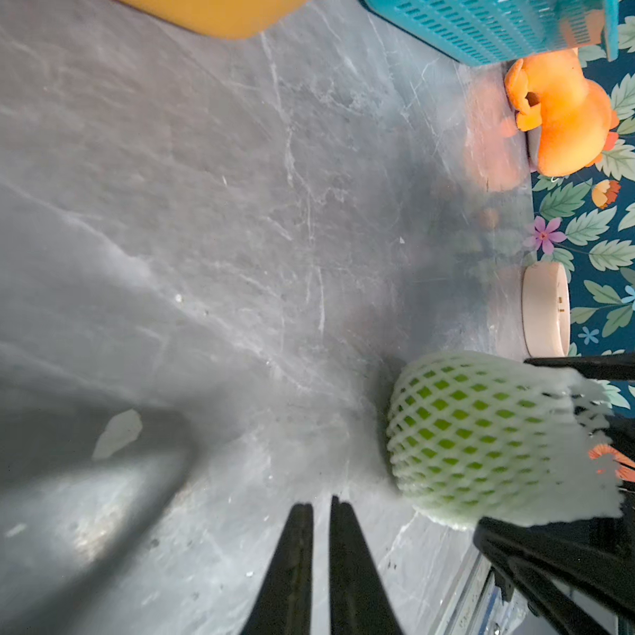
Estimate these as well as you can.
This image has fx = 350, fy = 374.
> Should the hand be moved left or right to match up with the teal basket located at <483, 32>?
Right.
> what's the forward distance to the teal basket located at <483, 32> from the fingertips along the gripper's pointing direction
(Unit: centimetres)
23.0 centimetres.
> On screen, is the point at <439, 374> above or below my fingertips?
Above.
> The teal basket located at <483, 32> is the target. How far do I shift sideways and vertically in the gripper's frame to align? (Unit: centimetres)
10.5 centimetres to the right / 14.2 centimetres up.
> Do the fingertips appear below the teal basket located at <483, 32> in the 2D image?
Yes.
